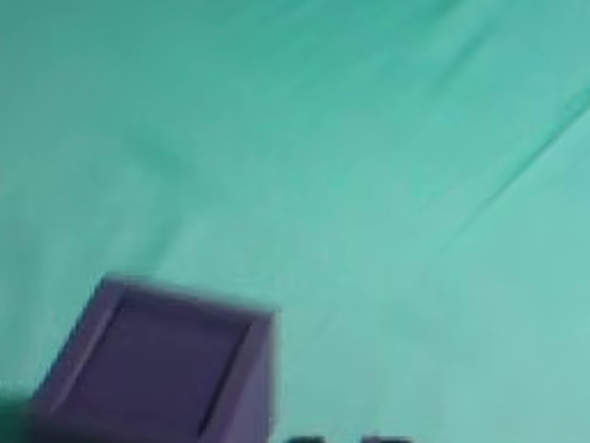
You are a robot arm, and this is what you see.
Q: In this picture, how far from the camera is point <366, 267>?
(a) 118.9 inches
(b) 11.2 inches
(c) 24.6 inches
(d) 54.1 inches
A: c
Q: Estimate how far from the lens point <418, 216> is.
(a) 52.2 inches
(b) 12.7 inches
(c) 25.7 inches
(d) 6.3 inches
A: c
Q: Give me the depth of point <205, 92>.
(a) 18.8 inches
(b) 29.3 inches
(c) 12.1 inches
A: b
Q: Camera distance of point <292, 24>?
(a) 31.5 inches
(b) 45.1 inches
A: a
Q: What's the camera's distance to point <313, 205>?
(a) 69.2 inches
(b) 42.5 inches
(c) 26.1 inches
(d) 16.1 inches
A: c
